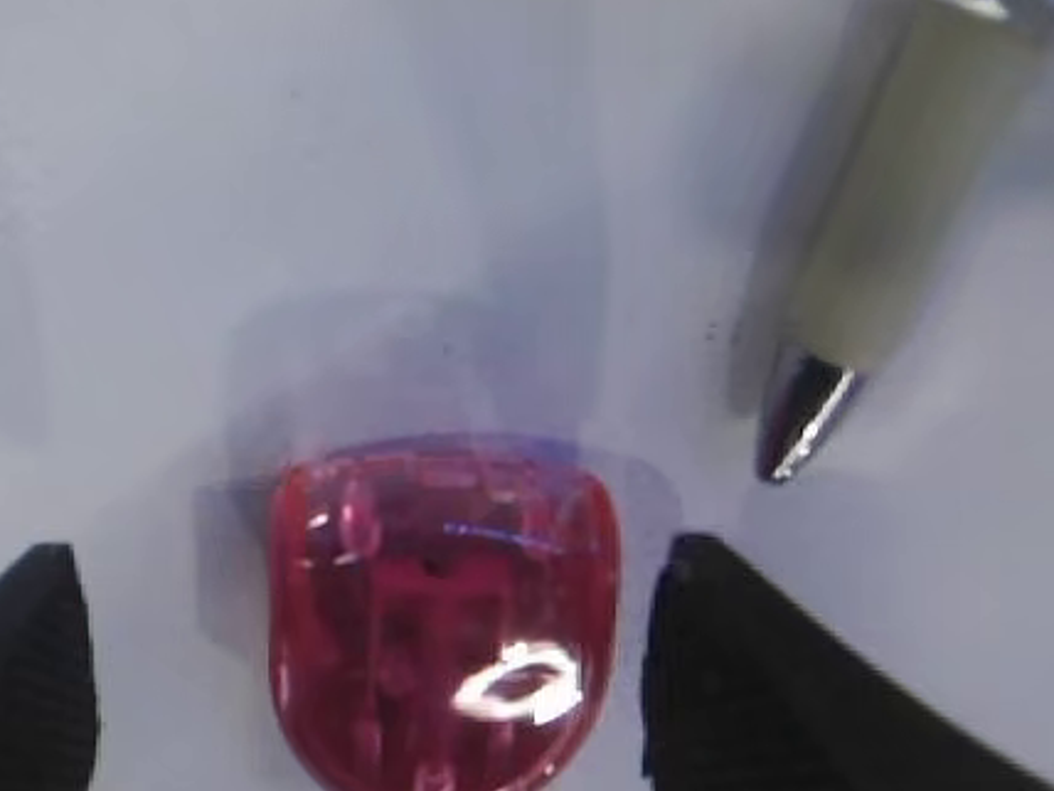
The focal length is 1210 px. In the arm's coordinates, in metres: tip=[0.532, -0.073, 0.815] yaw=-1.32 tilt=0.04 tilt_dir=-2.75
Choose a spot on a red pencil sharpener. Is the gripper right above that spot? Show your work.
Red pencil sharpener: at (446, 627)
Going straight down, the gripper lands at: (362, 546)
Offset right in the picture ≈ 0.009 m
Offset up in the picture ≈ -0.009 m
Picture right, in the arm's axes = (cos(yaw), sin(yaw)) = (cos(-1.32), sin(-1.32)) = (0.248, -0.969)
Picture up, in the arm's axes = (-sin(yaw), cos(yaw)) = (0.969, 0.248)
Move = offset right × picture right + offset up × picture up = 0.009 × (0.248, -0.969) + (-0.009) × (0.969, 0.248) = (-0.006, -0.011) m
Target = tip + move = (0.532, -0.073) + (-0.006, -0.011) = (0.526, -0.084) m
Distance to move = √((-0.006)² + (-0.011)²) = 0.013 m
Lined up (within 0.02 m)? 0.013 < 0.02, so yes
